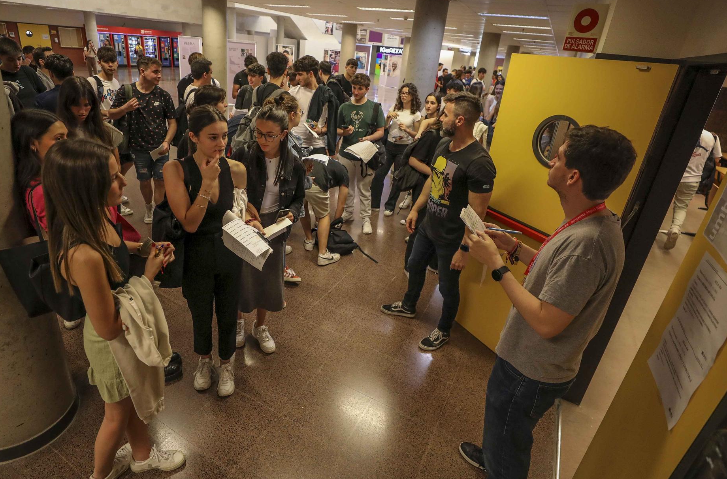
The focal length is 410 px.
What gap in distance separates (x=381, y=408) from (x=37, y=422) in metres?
1.95

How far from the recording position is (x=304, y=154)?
153 inches

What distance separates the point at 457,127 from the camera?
284 centimetres

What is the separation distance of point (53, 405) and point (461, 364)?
2660 mm

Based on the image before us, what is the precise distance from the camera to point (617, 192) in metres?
2.40

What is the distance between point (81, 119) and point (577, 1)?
23.4 feet

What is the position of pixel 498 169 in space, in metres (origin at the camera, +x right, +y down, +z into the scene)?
(1.03, -0.53, 3.15)

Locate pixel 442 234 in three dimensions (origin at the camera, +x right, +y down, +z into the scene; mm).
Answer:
(587, -37, 3060)

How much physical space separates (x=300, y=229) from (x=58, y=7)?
19.2 m

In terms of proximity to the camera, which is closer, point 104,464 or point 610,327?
point 104,464

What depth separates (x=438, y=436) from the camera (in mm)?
2593

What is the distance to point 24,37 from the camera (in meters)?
19.8

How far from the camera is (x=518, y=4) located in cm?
759

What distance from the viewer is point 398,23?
53.3 feet

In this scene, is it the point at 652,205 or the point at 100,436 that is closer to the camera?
the point at 100,436

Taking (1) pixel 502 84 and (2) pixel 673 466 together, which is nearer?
(2) pixel 673 466

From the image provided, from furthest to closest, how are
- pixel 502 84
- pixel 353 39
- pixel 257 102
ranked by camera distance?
pixel 353 39 → pixel 502 84 → pixel 257 102

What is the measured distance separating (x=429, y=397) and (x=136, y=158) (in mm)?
3859

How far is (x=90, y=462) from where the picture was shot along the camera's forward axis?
87.3 inches

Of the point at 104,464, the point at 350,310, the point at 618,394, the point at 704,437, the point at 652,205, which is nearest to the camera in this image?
the point at 704,437

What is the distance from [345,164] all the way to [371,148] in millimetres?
405

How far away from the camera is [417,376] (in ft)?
10.1

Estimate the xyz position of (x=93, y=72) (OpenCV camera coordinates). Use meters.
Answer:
(-6.66, -4.13, 10.27)
